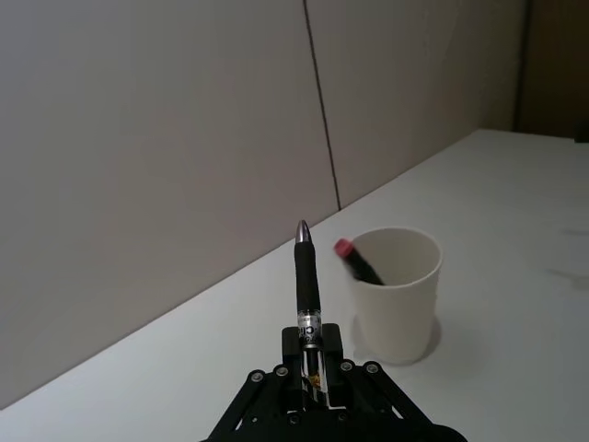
Compute the norm of the vector from point <196, 144> to the pen at <306, 273>. Answer in centimetres.
30.4 cm
Compute the norm of the vector from point <211, 60> to point <312, 175>. Answer in centimetres.
22.2 cm
Compute the norm of the vector from point <73, 380> to point <303, 348>. Answer in centimetres.
35.8 cm
Compute the norm of the vector from point <215, 177> to point <43, 291>. Answer in centimetres.
22.6 cm
Say which is more distant from the camera: point <73, 380> or the pen at <306, 273>.
point <73, 380>
